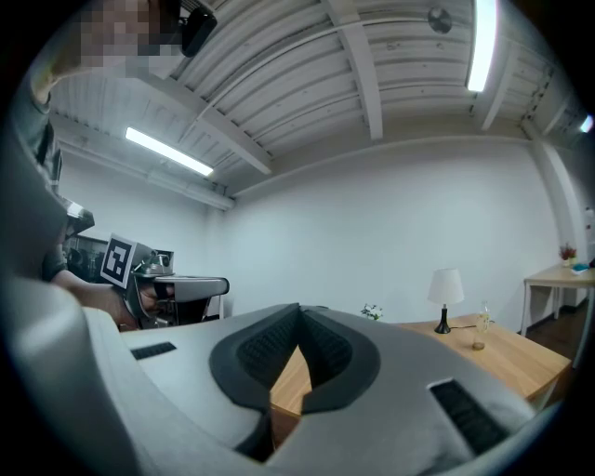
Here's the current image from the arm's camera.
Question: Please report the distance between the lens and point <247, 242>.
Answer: Approximately 216.5 cm.

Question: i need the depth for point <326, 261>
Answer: Approximately 149.3 cm.

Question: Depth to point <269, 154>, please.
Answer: Approximately 196.1 cm.

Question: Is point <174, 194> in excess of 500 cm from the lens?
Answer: No.

